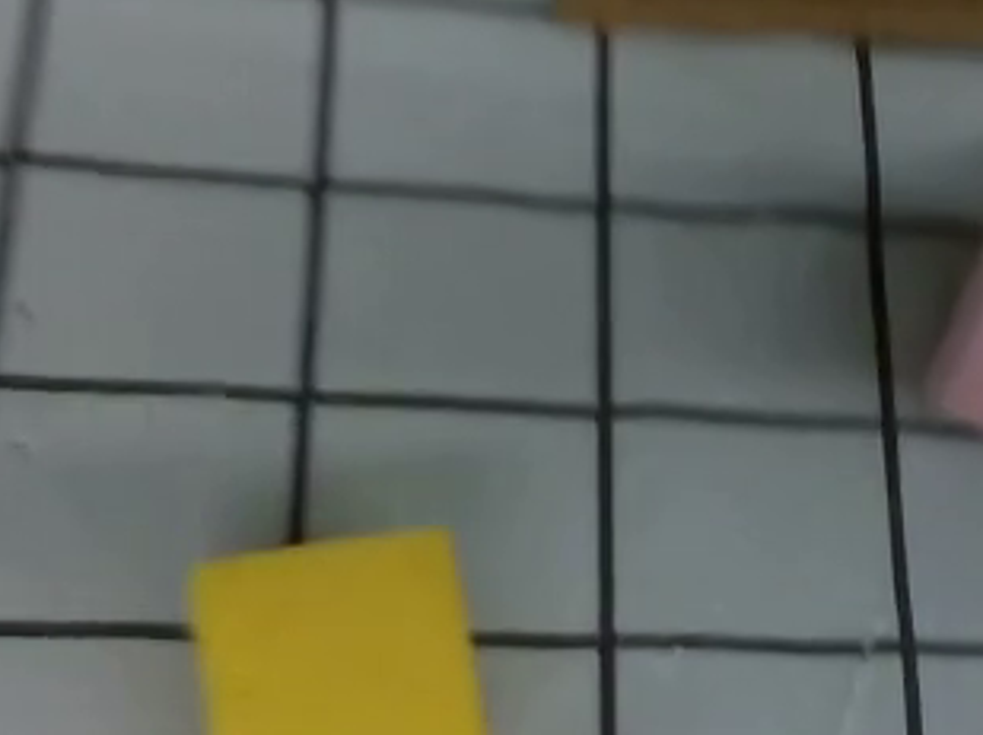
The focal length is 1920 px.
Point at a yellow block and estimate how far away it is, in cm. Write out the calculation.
Pixel: (338, 695)
Endpoints: (206, 720), (476, 677)
Span in pixels = √((476 - 206)² + (720 - 677)²) = 273 px
True span ≈ 3.7 cm
Depth = focal length × true span / span in pixels = 1920 × 3.7 / 273 = 26.0 cm
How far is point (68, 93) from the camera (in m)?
0.34
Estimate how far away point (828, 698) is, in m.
0.31
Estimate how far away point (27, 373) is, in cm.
31.2
